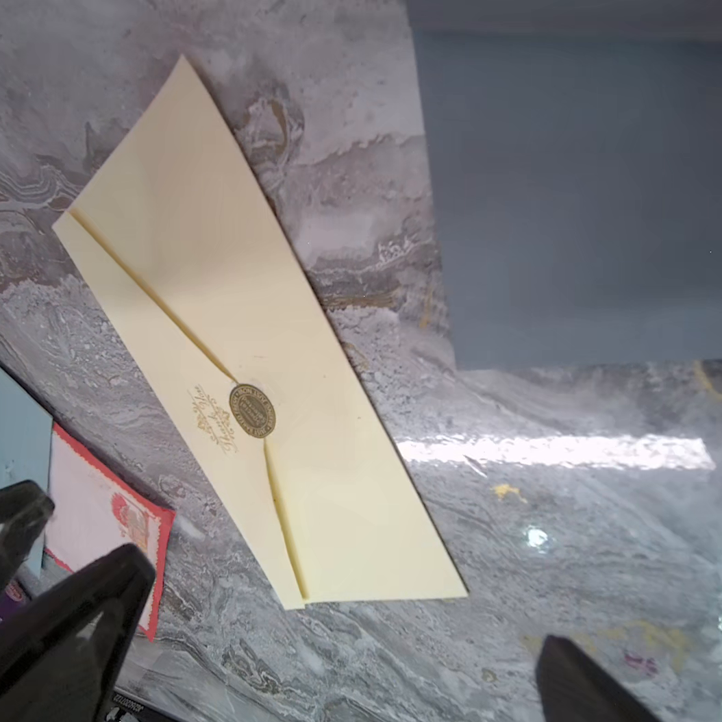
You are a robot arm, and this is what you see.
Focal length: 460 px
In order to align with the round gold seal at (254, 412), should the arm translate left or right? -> From what I can see, left.
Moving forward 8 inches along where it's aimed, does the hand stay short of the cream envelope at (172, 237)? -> No
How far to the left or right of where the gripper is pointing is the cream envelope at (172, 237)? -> For the cream envelope at (172, 237): 6.0 centimetres to the left.
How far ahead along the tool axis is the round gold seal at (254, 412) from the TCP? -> Around 12.6 centimetres forward.
